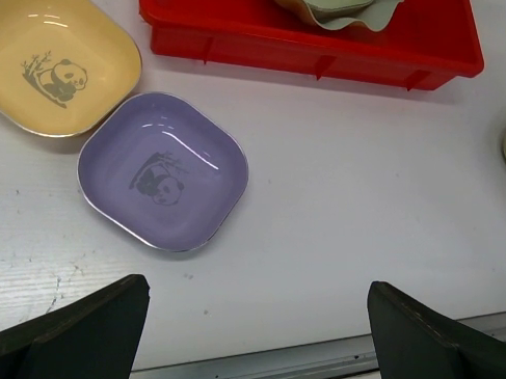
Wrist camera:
Horizontal move in the image needed to bring the red plastic bin at 259,38 to the yellow plate at 37,50: left.
In this photo, the way the lavender plate at 162,171 must go, left or right, to reach the red plastic bin at 259,38 is right.
The way the yellow plate at 37,50 must go, vertically in the frame, to land at the lavender plate at 162,171 is down.
In this shot, the vertical image direction of the red plastic bin at 259,38 with respect to the lavender plate at 162,171 is up.
